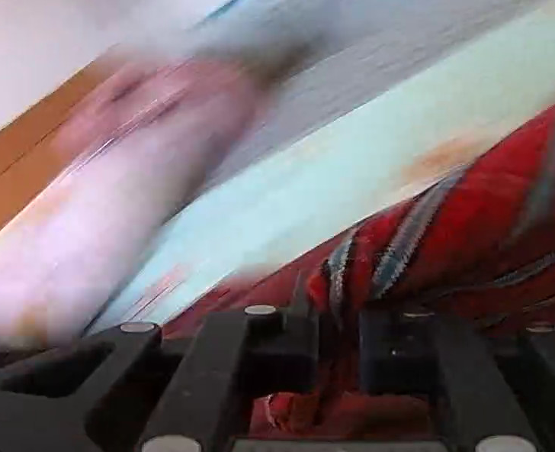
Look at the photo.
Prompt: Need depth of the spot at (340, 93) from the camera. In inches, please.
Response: 48.1 in

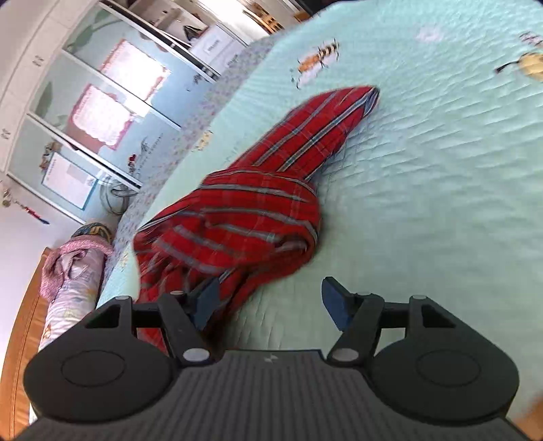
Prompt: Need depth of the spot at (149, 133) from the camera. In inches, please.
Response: 81.8 in

